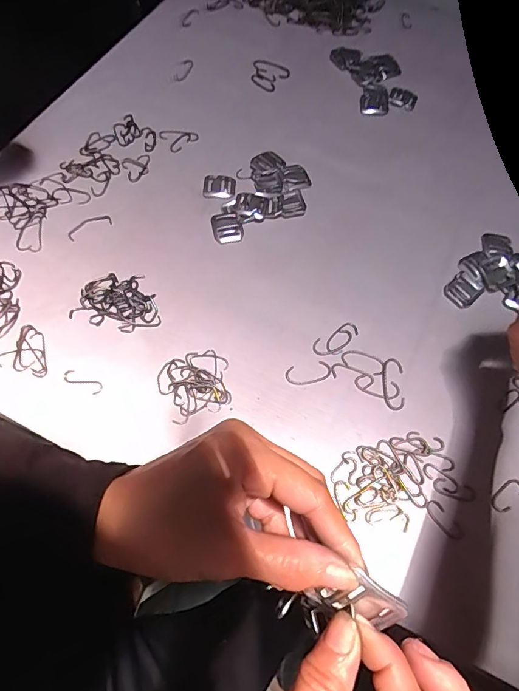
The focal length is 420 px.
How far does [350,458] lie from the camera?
344 millimetres

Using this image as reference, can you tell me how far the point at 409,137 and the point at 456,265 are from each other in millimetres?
184

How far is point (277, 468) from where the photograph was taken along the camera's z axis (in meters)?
0.18

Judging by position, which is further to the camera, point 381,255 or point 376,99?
point 376,99

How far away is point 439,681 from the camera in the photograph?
6.48 inches

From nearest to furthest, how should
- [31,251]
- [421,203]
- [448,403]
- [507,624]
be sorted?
[507,624] < [448,403] < [31,251] < [421,203]

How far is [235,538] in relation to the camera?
0.572 ft

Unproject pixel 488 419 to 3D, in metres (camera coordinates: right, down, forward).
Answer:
(0.200, 0.065, 0.363)

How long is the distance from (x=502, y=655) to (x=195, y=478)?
0.911 ft

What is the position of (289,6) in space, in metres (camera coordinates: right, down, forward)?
(0.043, -0.483, 0.594)

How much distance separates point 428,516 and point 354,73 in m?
0.54

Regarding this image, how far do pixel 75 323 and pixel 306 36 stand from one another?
0.51 m

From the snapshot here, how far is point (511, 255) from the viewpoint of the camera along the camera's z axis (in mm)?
433

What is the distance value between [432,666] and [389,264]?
1.124 ft

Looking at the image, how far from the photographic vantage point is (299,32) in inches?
22.90

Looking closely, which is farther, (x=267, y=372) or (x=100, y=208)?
(x=100, y=208)

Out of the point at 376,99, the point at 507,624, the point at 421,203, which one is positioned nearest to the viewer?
the point at 507,624

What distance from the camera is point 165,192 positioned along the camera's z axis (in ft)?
1.50

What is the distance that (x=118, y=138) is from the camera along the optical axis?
0.49 metres

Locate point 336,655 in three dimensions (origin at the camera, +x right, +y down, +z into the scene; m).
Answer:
(0.032, 0.127, 0.171)

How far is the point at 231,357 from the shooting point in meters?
0.38

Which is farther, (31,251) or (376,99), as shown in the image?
(376,99)

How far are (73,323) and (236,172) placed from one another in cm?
24.2
